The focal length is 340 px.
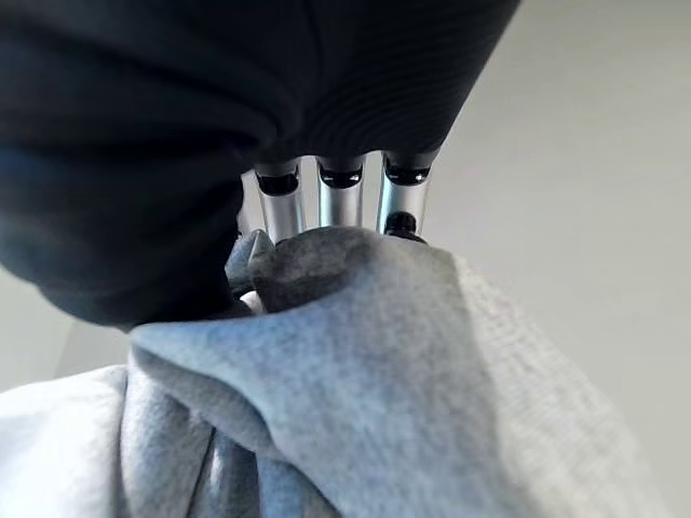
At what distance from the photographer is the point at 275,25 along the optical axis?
0.05 metres

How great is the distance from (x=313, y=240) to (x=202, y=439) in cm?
5.4

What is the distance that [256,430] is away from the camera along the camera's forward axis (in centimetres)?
6.8

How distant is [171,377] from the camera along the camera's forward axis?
0.231ft

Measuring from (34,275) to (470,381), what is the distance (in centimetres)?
8.2

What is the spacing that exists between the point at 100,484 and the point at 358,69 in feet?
0.30

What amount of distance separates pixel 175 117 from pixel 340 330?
0.04m

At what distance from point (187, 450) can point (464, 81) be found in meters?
0.10

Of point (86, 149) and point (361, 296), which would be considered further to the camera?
point (361, 296)

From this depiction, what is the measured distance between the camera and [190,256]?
0.07 m

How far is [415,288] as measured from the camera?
0.07m

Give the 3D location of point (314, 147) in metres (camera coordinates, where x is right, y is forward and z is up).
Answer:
(-0.004, 0.083, 0.031)

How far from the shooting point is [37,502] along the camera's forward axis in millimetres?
64

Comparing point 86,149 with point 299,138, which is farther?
point 299,138

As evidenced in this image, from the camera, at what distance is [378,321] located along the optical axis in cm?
6.9

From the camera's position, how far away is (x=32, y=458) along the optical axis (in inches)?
2.80

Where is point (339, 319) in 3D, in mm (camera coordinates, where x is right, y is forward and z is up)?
(2, 69, -9)

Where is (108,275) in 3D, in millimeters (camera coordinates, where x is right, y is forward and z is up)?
(-40, 61, 0)

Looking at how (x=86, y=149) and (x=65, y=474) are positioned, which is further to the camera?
(x=65, y=474)

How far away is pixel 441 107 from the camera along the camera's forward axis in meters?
0.08

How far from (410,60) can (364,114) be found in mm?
15
